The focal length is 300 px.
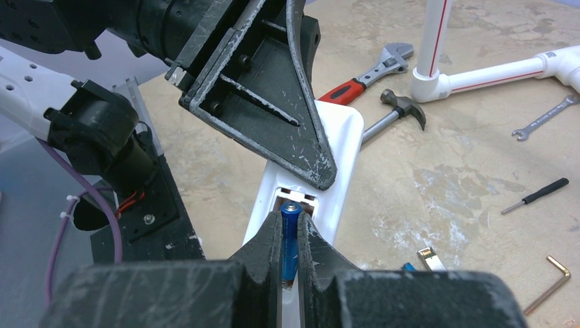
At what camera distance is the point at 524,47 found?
455mm

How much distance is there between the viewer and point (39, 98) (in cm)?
29.8

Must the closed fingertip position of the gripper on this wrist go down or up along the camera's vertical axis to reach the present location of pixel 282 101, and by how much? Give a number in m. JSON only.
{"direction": "up", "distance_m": 0.062}

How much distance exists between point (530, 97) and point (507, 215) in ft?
0.635

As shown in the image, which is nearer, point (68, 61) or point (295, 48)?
point (295, 48)

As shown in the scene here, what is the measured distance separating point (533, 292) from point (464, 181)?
4.88 inches

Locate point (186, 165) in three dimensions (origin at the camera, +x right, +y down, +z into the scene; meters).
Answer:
(-0.161, -0.004, 0.438)

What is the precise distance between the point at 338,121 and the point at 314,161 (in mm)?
28

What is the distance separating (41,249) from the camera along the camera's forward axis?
396 mm

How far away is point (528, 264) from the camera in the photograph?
27.6 centimetres

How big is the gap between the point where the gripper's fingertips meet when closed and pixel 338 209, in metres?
0.026

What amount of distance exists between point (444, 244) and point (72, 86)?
43.3cm

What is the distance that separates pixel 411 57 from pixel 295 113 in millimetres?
415

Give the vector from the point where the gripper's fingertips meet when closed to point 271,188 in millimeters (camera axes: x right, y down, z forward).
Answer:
(-11, -15, 16)

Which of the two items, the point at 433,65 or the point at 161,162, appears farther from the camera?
the point at 161,162

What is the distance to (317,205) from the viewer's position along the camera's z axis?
15.6 cm

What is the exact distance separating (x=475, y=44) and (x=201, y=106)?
50.5cm

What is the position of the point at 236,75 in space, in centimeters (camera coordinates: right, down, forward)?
(-3.3, -5.1, 16.3)

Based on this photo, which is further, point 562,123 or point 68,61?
point 68,61

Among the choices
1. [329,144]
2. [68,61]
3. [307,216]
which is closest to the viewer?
[307,216]

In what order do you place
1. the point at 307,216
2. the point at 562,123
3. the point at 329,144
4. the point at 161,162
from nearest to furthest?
the point at 307,216 → the point at 329,144 → the point at 562,123 → the point at 161,162

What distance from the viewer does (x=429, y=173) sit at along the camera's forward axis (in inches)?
13.94

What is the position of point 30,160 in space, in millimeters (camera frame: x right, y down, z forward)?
(-467, -12, 517)

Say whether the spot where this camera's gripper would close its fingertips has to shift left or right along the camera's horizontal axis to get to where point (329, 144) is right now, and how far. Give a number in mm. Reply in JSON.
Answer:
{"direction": "right", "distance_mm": 19}

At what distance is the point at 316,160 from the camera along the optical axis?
0.495ft

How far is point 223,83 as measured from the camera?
0.515ft

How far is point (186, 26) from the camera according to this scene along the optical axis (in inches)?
6.87
